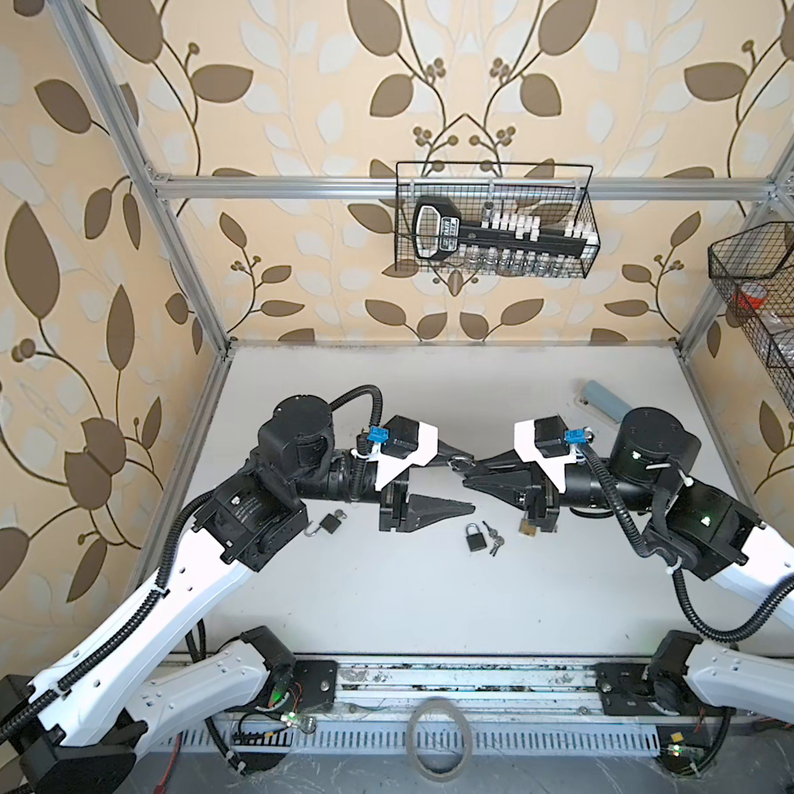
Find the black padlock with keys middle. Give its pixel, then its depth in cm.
(476, 542), 89.8 cm
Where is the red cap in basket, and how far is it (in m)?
(751, 296), 0.896 m
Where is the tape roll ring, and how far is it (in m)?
(450, 706), 0.751 m
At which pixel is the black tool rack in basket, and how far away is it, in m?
(439, 233), 0.864 m
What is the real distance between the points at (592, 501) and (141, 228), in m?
0.950
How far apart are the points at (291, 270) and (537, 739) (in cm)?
99.3
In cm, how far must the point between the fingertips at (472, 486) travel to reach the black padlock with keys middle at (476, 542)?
39.8
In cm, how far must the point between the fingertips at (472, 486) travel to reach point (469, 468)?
2.4
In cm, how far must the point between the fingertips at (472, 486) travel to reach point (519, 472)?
5.6
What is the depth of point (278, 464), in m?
0.462
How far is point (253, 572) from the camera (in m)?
0.471
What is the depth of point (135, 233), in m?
0.932
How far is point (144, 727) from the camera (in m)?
0.470
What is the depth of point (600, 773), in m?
0.687
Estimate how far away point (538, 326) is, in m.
1.228
